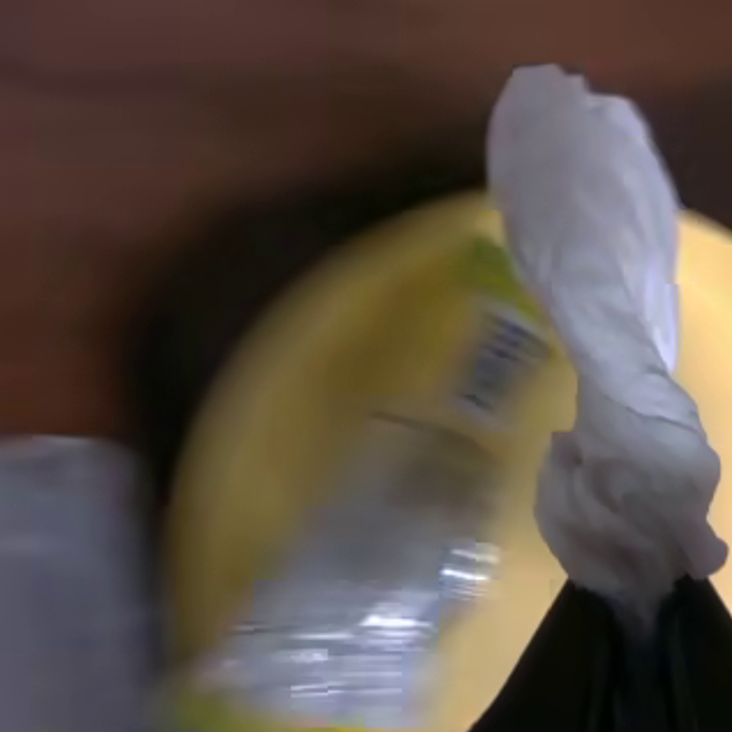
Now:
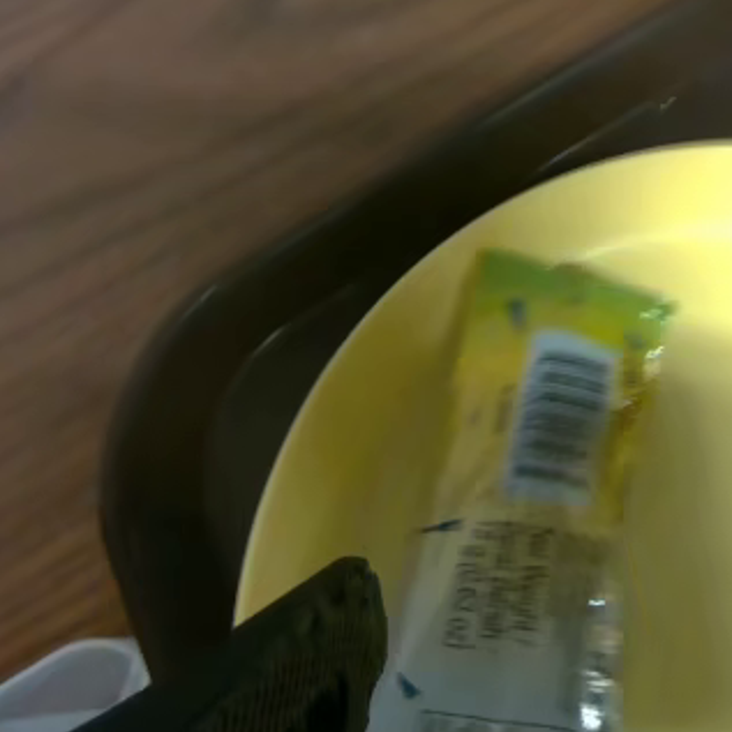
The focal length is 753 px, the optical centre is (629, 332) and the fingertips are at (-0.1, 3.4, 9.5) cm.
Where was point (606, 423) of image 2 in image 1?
[518, 372]
